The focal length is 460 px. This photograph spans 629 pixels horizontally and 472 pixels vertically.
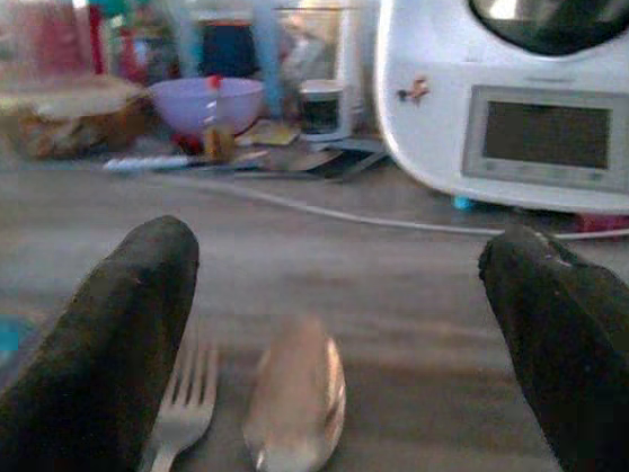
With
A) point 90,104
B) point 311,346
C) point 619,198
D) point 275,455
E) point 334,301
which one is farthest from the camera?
point 90,104

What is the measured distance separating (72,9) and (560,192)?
0.544 meters

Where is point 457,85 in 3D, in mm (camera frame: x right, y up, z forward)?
(123, 131, 388)

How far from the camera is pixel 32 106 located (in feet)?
1.435

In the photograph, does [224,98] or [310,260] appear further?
[224,98]

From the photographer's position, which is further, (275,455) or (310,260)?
(310,260)

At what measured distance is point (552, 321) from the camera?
75mm

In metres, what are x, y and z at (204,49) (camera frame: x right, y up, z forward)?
(-0.157, 0.267, 0.633)

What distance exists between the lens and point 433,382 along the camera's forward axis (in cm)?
20.9

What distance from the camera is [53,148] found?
18.50 inches

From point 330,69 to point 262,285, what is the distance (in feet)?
1.318

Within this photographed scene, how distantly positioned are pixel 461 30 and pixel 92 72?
17.26 inches

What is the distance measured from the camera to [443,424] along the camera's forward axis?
18.9 cm

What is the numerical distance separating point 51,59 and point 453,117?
1.549 feet

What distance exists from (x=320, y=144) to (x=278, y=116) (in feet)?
0.396

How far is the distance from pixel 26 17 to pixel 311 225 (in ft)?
1.403

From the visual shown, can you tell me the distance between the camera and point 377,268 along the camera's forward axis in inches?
11.72

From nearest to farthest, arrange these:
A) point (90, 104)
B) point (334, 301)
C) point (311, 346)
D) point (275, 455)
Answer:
point (275, 455) → point (311, 346) → point (334, 301) → point (90, 104)

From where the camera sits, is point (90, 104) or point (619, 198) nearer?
point (619, 198)

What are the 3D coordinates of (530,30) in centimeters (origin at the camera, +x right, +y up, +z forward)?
(18.7, 17.8, 38.7)

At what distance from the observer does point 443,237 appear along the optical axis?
0.339 m

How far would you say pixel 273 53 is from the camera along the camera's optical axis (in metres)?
0.628

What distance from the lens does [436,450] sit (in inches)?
6.99
